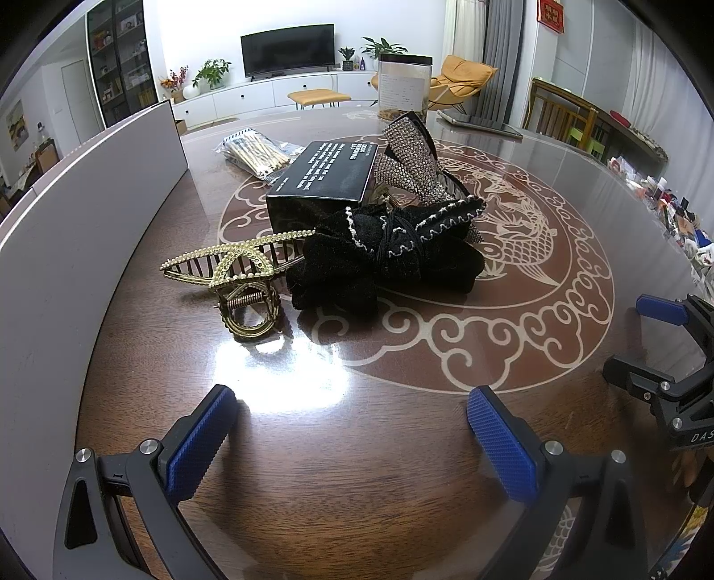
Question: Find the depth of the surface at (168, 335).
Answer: 13.6 cm or so.

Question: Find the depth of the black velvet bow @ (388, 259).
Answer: I'd say 12.6 cm.

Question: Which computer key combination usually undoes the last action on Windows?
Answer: Ctrl+Z

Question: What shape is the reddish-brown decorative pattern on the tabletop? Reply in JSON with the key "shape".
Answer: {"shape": "round"}

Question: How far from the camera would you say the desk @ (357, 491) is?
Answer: Around 9.5 cm.

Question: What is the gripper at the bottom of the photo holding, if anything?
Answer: Nothing, its jaws are empty

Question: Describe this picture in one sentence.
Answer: A gripper with blue pads reaches over a glossy wooden table holding hair accessories, a black box, a pack of cotton swabs and a jar, with a living room in the background.

